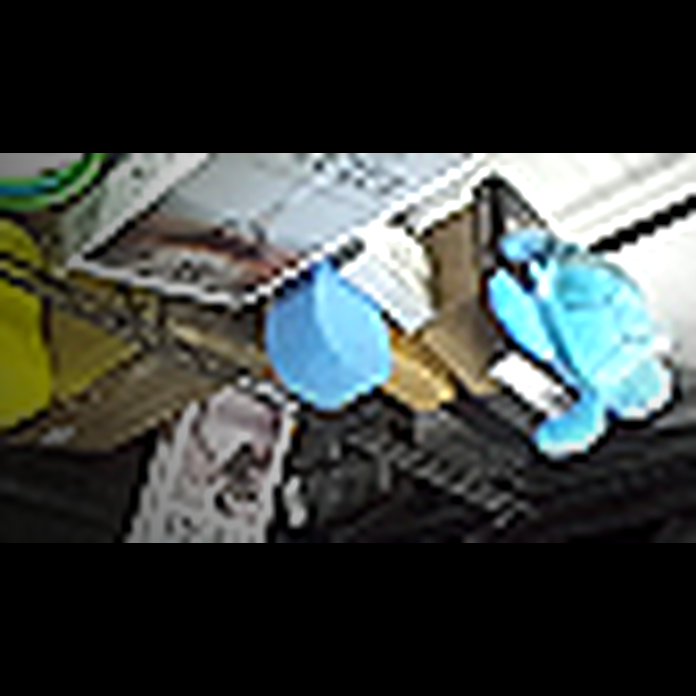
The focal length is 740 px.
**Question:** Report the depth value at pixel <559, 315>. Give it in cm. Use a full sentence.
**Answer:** In camera coordinates, pixel <559, 315> has a depth of 67.4 cm.

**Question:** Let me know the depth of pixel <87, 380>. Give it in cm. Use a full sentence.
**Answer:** Looking through the camera, pixel <87, 380> is about 75.1 cm away.

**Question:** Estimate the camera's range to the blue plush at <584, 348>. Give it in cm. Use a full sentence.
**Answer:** The depth of the blue plush at <584, 348> is 68.3 cm.

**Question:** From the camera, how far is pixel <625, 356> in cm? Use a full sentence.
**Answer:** Looking through the camera, pixel <625, 356> is about 69.7 cm away.

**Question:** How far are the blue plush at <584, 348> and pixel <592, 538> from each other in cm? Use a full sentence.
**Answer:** The distance from the blue plush at <584, 348> to pixel <592, 538> is 67.3 cm.

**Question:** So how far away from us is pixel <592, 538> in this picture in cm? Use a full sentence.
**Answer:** Pixel <592, 538> sits 124.1 cm from the camera.

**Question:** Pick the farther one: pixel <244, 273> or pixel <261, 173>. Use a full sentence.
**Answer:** From the camera's viewpoint, the farther of pixel <244, 273> and pixel <261, 173> is pixel <244, 273>.

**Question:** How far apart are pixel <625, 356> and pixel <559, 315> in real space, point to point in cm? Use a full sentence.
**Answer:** Measured in 3D, the distance from pixel <625, 356> to pixel <559, 315> is 8.2 cm.

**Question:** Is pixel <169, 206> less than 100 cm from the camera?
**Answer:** Yes.

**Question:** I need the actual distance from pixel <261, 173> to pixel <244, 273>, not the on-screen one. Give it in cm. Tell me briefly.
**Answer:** Straight-line distance, pixel <261, 173> to pixel <244, 273>: 11.7 cm.

